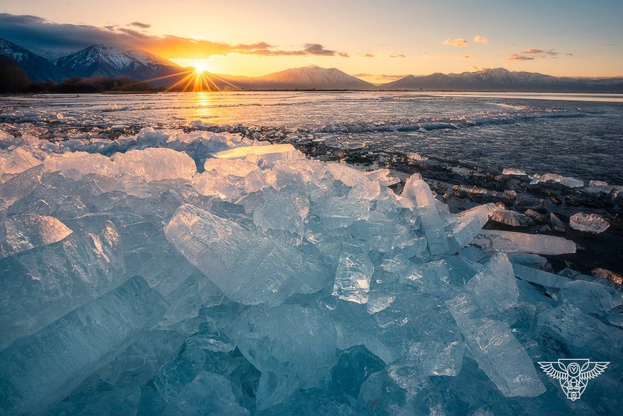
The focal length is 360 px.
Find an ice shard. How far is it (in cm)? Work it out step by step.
Location: (242, 257)
Endpoints: (167, 224), (318, 289)
Size in pixels = √((318 − 167)² + (289 − 224)²) = 164 px
Real size ≈ 40.0 cm
Distance from the camera = focal length × real size / size in pixels = 360 × 40.0 / 164 = 87.8 cm
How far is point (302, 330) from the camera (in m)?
0.848
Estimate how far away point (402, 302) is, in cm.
93.2
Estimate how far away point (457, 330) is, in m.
0.872
